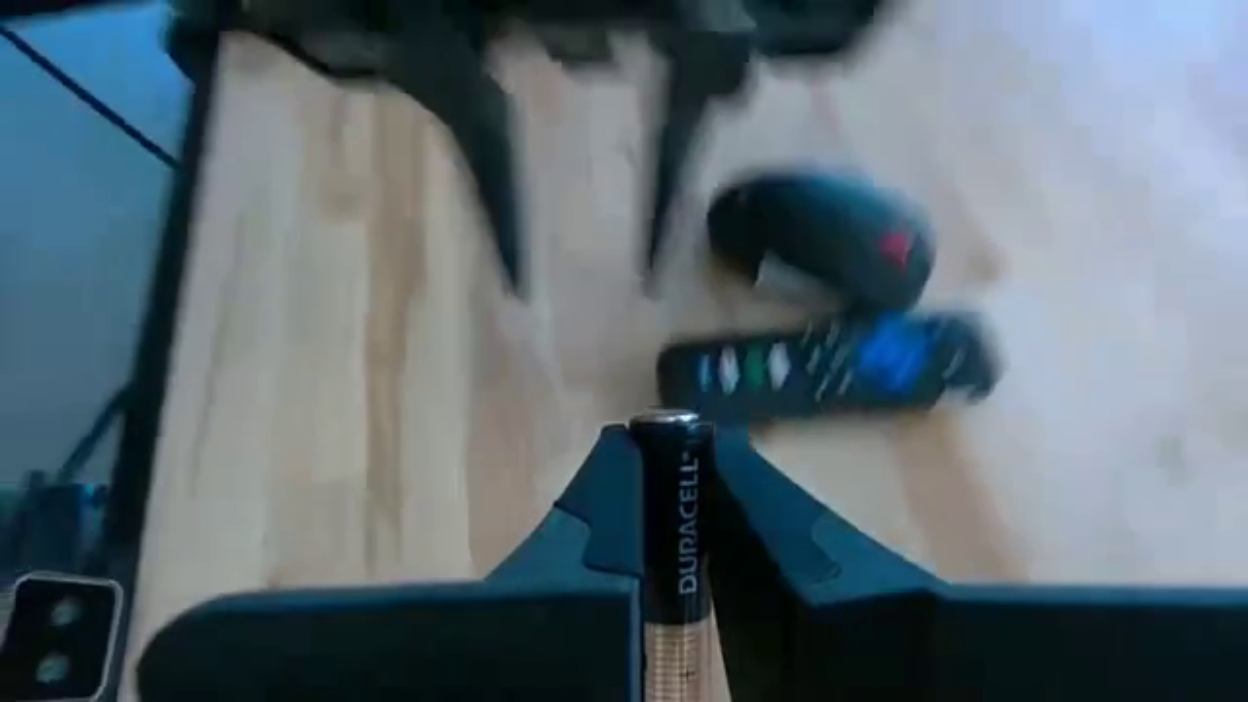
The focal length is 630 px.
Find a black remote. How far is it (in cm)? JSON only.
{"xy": [890, 361], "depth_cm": 26.6}
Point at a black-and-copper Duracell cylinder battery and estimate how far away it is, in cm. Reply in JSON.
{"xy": [673, 437], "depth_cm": 9.2}
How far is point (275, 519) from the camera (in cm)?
27.1
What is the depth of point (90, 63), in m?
0.43
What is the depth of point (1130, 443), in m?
0.27
